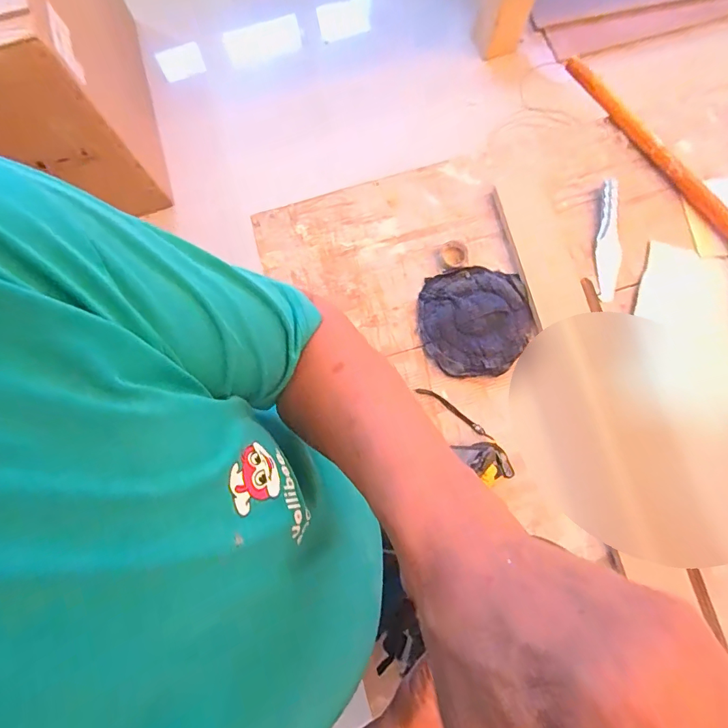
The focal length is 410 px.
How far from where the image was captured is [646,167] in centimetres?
68.5

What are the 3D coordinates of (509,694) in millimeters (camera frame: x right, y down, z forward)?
(42, 95, 117)

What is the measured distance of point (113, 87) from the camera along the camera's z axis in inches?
63.96

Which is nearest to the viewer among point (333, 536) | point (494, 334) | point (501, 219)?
point (333, 536)

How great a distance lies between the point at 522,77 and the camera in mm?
1740

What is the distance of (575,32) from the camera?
1.813 meters

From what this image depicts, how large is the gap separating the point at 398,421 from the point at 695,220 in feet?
2.346

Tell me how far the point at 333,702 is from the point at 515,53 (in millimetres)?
2201

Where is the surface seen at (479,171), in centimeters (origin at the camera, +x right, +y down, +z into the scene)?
(19.5, -32.4, 68.9)

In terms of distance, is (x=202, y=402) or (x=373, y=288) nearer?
(x=202, y=402)

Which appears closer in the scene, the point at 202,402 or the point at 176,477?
the point at 176,477

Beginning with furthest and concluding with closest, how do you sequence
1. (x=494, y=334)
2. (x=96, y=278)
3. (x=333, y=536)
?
(x=494, y=334) > (x=333, y=536) > (x=96, y=278)

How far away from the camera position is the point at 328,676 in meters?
0.282

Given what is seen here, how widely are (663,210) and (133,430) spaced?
2.691 feet

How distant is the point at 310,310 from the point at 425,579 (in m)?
0.191

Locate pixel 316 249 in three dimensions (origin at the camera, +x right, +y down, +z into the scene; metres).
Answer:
(-0.078, -0.187, 0.666)

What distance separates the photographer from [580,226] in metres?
0.660

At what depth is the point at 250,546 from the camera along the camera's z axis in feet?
0.666

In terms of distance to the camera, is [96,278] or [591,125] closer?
[96,278]

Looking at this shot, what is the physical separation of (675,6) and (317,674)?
2.613 metres

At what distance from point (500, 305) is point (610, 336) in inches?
6.75

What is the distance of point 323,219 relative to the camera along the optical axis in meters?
0.679

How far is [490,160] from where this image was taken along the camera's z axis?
0.690m
